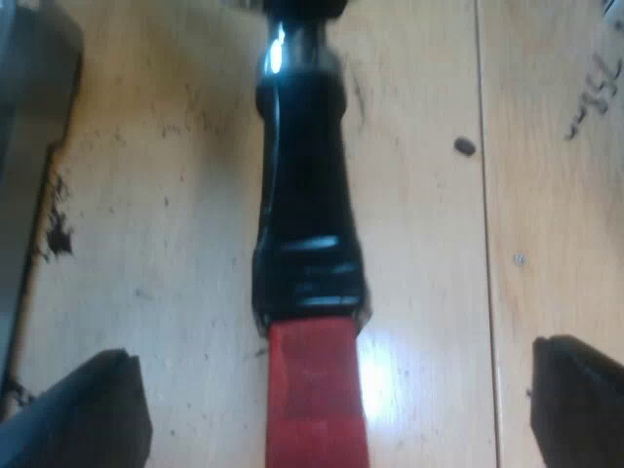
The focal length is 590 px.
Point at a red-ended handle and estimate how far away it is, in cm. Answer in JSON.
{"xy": [315, 424], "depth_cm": 12.1}
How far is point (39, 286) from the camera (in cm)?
30.7
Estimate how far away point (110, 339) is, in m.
0.300
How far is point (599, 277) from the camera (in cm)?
31.7
